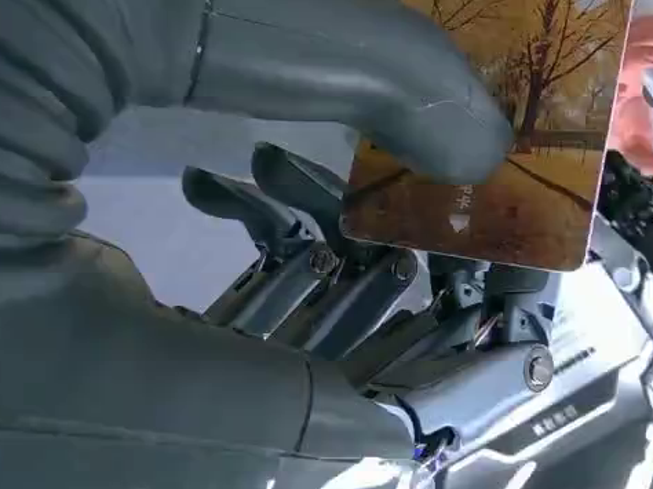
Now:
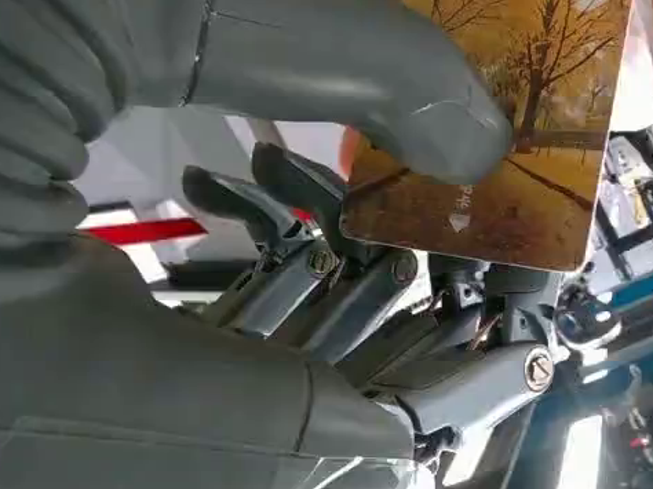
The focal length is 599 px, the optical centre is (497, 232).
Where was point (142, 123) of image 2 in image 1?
hidden
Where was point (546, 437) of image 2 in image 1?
out of view
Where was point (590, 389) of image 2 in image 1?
out of view
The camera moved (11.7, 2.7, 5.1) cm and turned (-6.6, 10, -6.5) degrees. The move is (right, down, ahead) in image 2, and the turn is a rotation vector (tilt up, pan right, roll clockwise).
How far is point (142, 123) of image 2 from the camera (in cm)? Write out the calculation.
Same point in image 1: hidden, so can't triangulate
Depth by eye: about 126.7 cm
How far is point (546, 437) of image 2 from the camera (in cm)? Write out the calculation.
Same point in image 1: out of view, so can't triangulate
Depth by eye: about 344.4 cm
